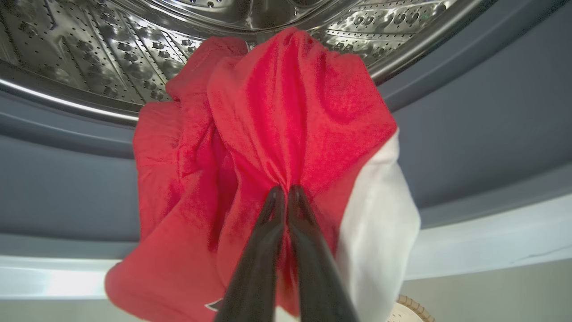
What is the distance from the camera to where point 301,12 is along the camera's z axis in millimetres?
349

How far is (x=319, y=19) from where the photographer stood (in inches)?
13.62

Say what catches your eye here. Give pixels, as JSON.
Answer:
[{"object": "steel drum", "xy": [89, 54]}, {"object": "grey gasket", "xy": [469, 133]}]

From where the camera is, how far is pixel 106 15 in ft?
0.91
